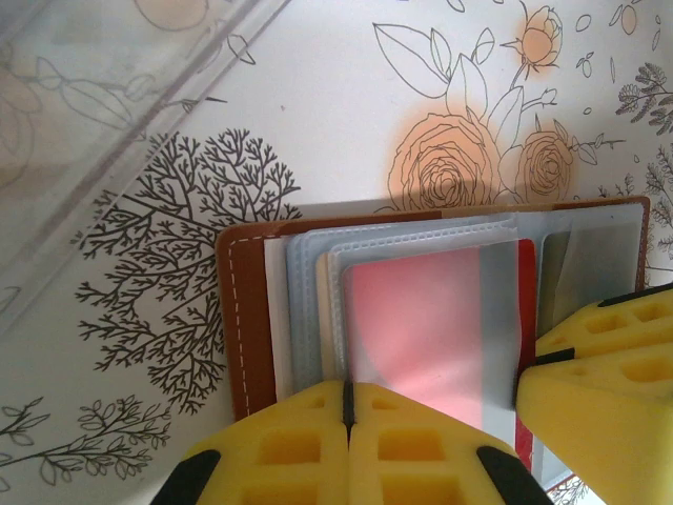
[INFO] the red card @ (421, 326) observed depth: 4 inches
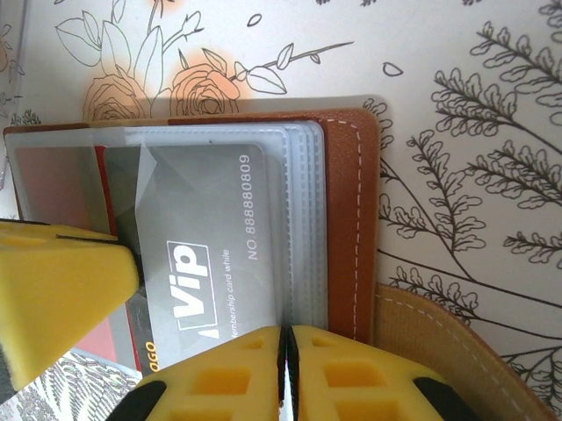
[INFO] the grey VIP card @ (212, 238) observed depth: 4 inches
